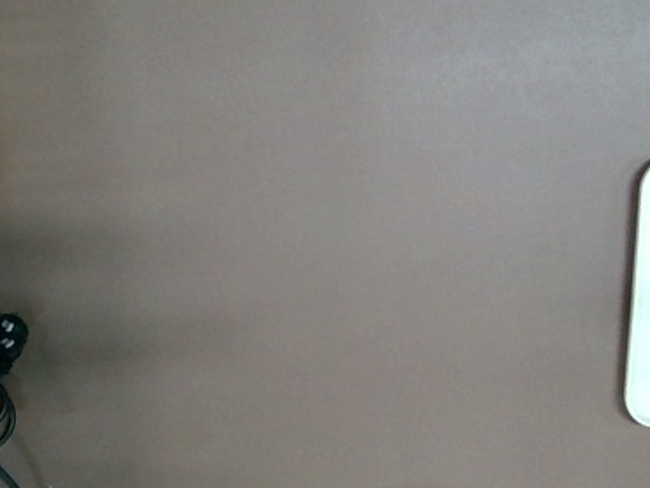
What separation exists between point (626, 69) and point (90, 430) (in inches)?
22.17

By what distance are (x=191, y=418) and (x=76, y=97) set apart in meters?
0.298

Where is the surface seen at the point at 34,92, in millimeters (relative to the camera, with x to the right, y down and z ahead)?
(-239, -124, 561)

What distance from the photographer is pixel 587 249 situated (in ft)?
1.956

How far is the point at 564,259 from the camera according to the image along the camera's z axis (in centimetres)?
59.7

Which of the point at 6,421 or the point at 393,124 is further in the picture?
the point at 6,421

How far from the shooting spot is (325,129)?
572 mm

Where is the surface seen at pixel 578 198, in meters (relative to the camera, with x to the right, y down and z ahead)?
(0.217, -0.039, 0.586)

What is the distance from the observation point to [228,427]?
2.044 ft

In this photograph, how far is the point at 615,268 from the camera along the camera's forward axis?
23.64 inches

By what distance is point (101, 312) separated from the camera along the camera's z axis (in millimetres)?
599

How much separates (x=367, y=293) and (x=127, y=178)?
0.227m

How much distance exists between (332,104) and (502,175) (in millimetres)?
156

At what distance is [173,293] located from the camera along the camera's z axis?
59.6cm

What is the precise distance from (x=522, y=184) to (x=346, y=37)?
192mm

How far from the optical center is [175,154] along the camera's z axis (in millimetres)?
573

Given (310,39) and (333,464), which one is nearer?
(310,39)

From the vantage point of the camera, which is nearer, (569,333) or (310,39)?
(310,39)

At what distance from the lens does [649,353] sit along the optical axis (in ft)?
2.014

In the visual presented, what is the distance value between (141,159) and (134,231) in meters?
0.062

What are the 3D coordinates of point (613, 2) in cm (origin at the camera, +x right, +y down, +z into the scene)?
(23.3, -19.5, 55.5)
